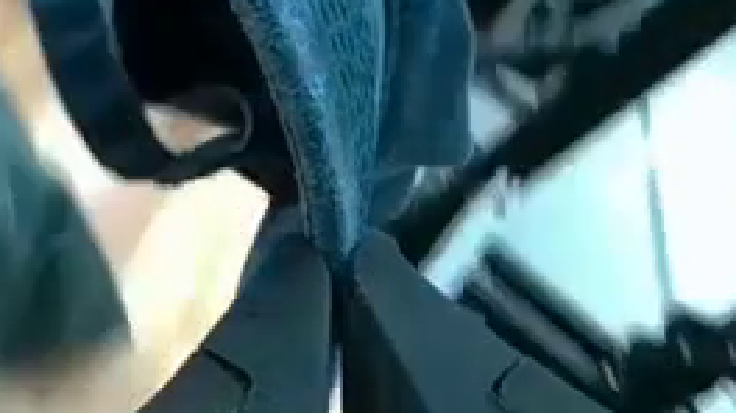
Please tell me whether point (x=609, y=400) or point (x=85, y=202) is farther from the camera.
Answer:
point (x=609, y=400)
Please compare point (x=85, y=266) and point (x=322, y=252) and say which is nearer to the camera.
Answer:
point (x=322, y=252)
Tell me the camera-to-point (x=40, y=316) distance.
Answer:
0.458 metres
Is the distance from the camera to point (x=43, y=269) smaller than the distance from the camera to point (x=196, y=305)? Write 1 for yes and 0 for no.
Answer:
1
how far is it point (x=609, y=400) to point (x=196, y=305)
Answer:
0.397 metres
